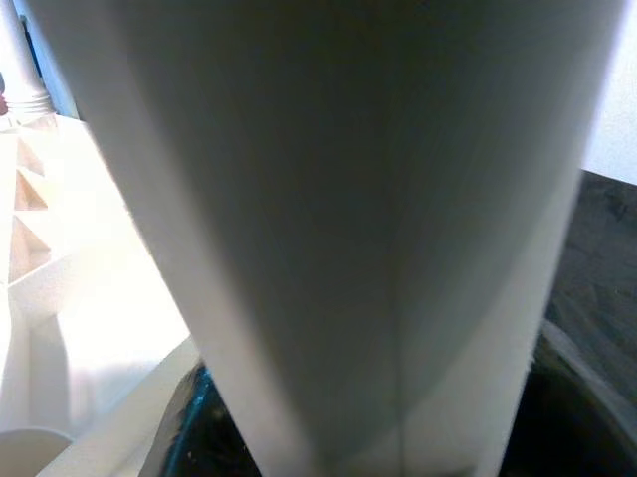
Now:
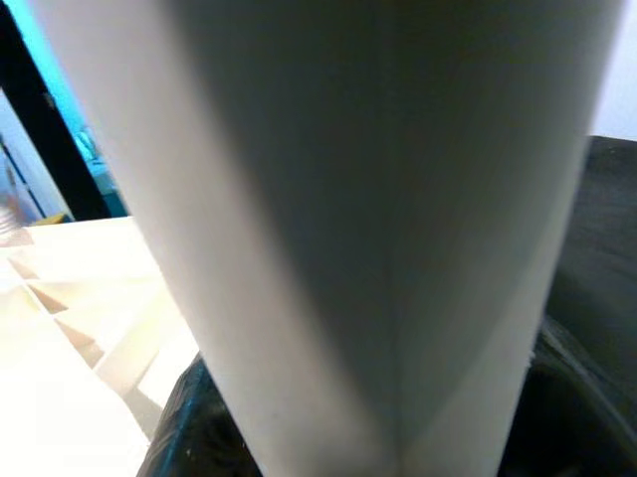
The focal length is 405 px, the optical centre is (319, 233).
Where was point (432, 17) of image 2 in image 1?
on the gripper
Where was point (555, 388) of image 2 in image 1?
on the gripper
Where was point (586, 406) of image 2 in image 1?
on the gripper
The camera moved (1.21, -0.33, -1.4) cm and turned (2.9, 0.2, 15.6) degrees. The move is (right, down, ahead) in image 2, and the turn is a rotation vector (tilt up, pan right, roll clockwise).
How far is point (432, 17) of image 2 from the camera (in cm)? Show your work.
Match in image 1: it moves with the camera, so can't triangulate
Estimated depth ≈ 3.7 cm
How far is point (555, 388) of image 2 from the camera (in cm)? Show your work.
Match in image 1: it moves with the camera, so can't triangulate
Estimated depth ≈ 6.1 cm
